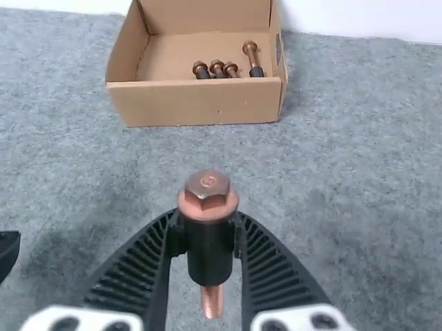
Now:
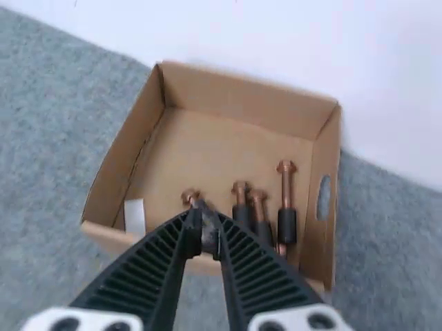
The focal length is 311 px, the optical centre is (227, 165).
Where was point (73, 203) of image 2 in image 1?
[98, 105]
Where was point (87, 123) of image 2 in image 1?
[95, 59]
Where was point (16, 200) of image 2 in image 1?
[57, 112]
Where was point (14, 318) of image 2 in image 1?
[74, 175]
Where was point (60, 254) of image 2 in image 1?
[97, 134]
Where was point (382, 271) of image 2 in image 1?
[338, 93]
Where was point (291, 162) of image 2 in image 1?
[252, 42]
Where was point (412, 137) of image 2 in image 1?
out of view
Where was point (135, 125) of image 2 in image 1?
[129, 38]
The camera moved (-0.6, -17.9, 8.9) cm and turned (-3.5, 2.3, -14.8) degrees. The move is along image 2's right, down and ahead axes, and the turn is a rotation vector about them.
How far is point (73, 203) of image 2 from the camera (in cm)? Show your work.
Match in image 1: (98, 105)
Lens distortion: small
Corrected for the turn = (98, 105) rotated by (3.5, -2.3, 14.8) degrees = (104, 50)
Shift in y = 50 − 203 = -153 px
Pixels from centre = 50 − 165 = -115 px
Depth = (focal length × move down − pixels from centre × move ahead) / shift = (311 × (-17.9) − (-115) × 8.9) / (-153) = (-5566.9 − (-1023.5)) / (-153) = -4543.4 / (-153) = 29.7 cm
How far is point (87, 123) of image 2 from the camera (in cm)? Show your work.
Match in image 1: (95, 59)
Lens distortion: small
Corrected for the turn = (95, 59) rotated by (3.5, -2.3, 14.8) degrees = (112, 2)
Shift in y = 2 − 123 = -121 px
Pixels from centre = 2 − 165 = -163 px
Depth = (focal length × move down − pixels from centre × move ahead) / shift = (311 × (-17.9) − (-163) × 8.9) / (-121) = (-5566.9 − (-1450.7)) / (-121) = -4116.2 / (-121) = 34.0 cm
